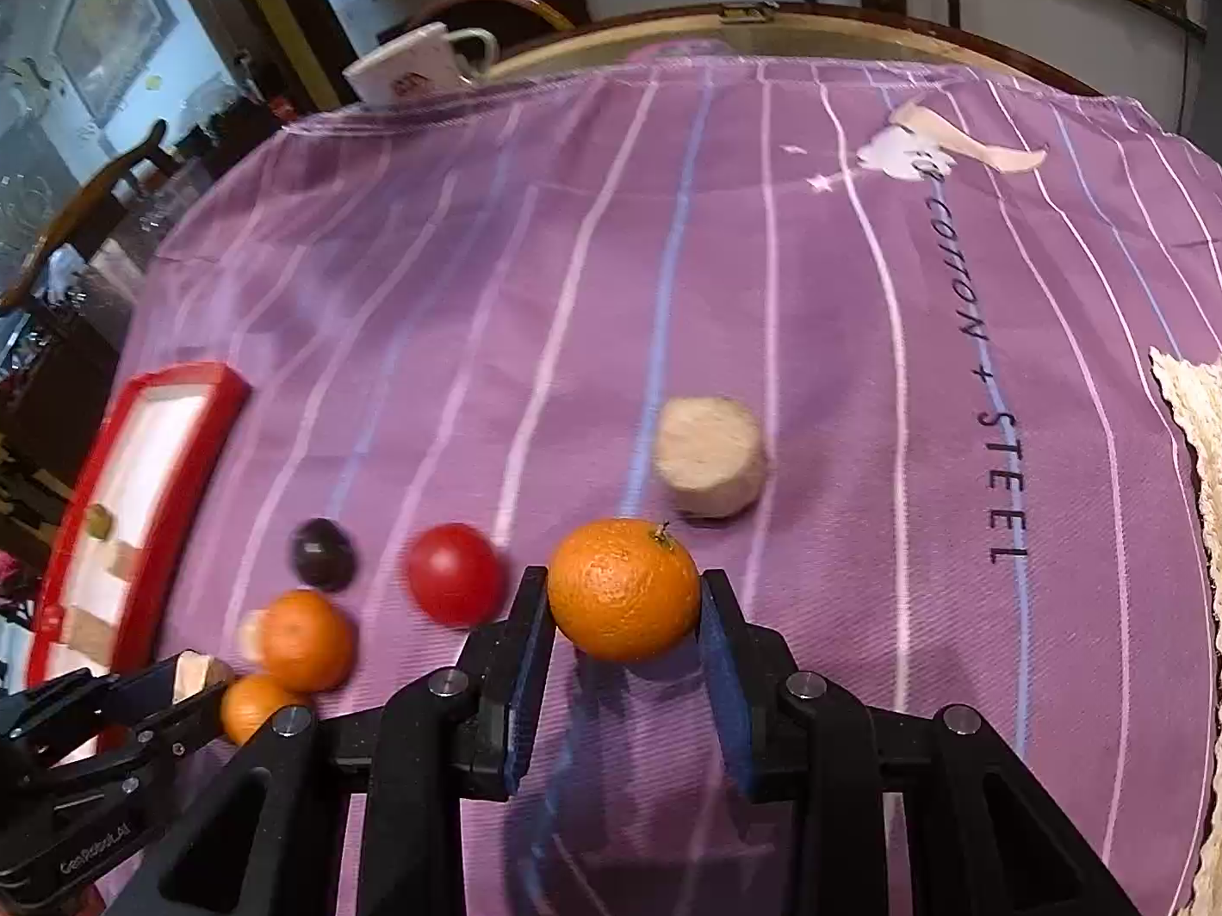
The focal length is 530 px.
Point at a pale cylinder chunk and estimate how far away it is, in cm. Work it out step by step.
Position in the image: (711, 454)
Opposite edges: (710, 397), (710, 517)
Span in the image = 517 − 397 = 120 px
Real span ≈ 3.4 cm
Depth = focal length × real span ÷ span in the image = 530 × 3.4 ÷ 120 = 15.0 cm
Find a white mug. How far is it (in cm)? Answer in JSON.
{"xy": [419, 63], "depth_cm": 34.1}
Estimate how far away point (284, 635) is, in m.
0.141
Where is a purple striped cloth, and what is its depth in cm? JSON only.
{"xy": [462, 300], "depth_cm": 24.2}
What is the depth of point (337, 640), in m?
0.149
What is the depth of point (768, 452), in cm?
16.3
